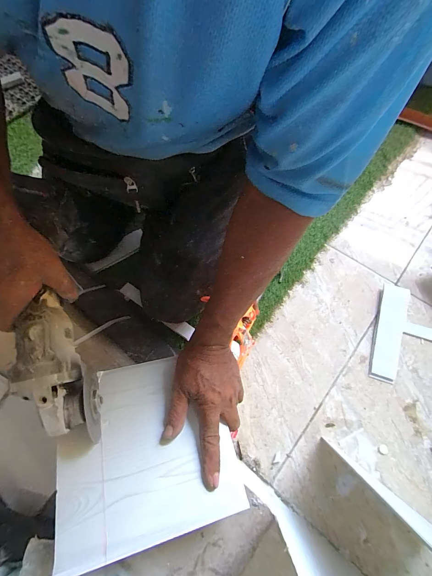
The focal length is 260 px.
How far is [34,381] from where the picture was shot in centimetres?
29.4

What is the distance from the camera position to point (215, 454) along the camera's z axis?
1.108 feet

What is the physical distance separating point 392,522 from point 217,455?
1.335ft

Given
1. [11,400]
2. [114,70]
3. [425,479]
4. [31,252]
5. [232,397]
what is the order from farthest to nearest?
1. [425,479]
2. [11,400]
3. [232,397]
4. [31,252]
5. [114,70]

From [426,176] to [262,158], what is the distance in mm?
685

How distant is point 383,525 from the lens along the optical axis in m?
0.47

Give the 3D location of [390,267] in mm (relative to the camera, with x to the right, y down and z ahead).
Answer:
(414, -50, 617)

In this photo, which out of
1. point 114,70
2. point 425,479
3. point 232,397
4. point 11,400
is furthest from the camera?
point 425,479

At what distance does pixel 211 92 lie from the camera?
0.19 meters

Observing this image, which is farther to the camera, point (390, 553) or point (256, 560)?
point (390, 553)

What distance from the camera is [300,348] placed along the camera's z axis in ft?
1.83

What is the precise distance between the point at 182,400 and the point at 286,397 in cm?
27.1

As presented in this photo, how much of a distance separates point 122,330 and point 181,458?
272 mm

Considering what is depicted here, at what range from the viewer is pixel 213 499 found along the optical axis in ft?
1.08

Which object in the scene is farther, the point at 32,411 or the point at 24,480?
the point at 32,411

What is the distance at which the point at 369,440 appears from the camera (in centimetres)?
50.2

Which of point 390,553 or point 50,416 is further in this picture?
point 390,553

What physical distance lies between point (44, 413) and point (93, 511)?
0.13 meters

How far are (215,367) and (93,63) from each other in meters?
0.34

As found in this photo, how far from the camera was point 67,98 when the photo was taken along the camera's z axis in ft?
0.86

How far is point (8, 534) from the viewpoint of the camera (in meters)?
0.36

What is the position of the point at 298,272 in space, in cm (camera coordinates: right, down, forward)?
(19.4, -3.6, 61.0)

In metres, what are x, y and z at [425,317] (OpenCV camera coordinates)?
(0.467, 0.066, 0.577)
